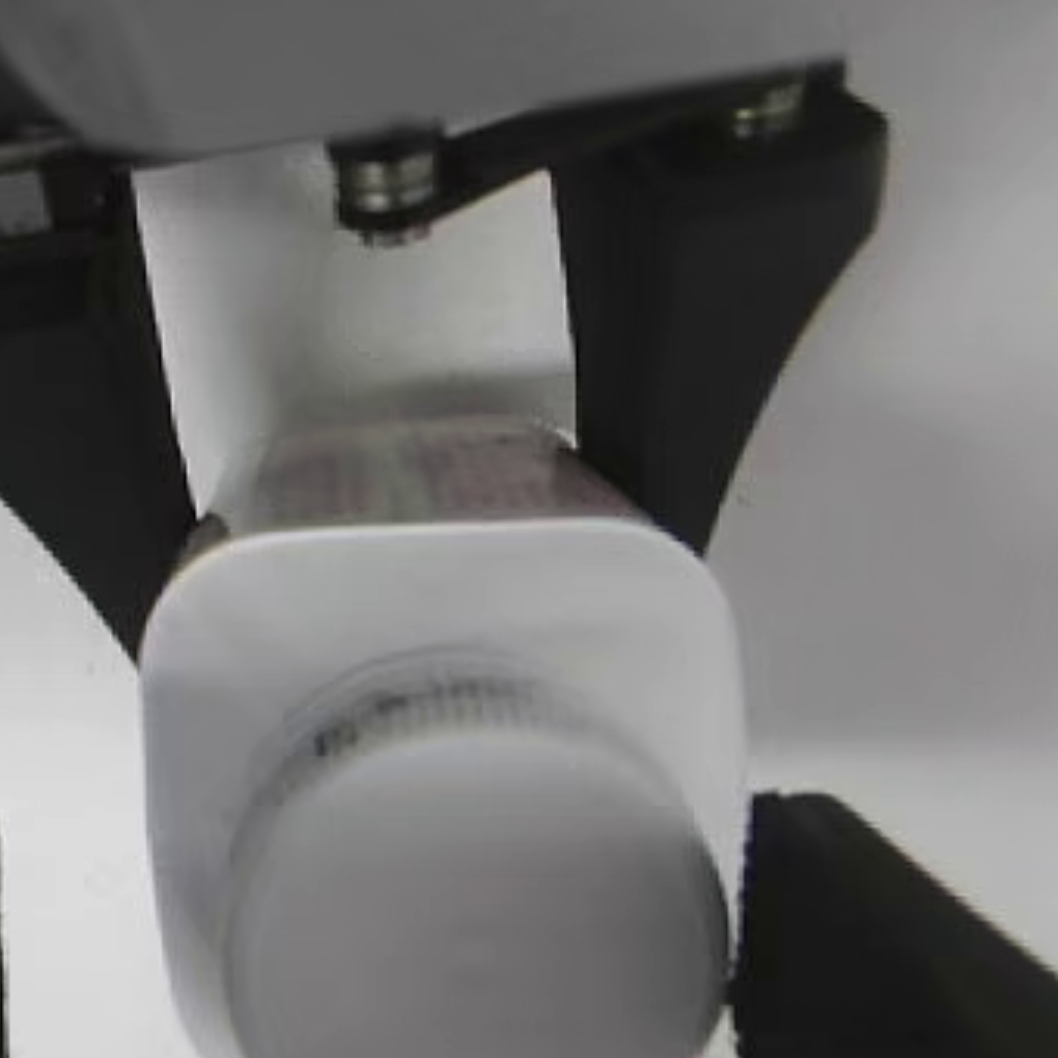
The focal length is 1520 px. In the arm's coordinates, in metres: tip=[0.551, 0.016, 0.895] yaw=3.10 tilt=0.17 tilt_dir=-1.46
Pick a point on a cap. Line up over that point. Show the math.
Cap: pixel (474, 994)
Going straight down, the gripper lands at: (375, 920)
Error right in the picture ≈ 0.008 m
Error up in the picture ≈ 0.000 m
Picture right, in the arm's axes = (cos(yaw), sin(yaw)) = (cos(3.10), sin(3.10)) = (-0.999, 0.042)
Picture up, in the arm's axes = (-sin(yaw), cos(yaw)) = (-0.042, -0.999)
Move = error right × picture right + error up × picture up = 0.008 × (-0.999, 0.042) + 0.000 × (-0.042, -0.999) = (-0.008, 0.000) m
Goal = tip + move = (0.551, 0.016) + (-0.008, 0.000) = (0.543, 0.016) m
Distance to move = √((-0.008)² + 0.000²) = 0.008 m
Already lined up (within 0.02 m)? 0.008 < 0.02, so yes
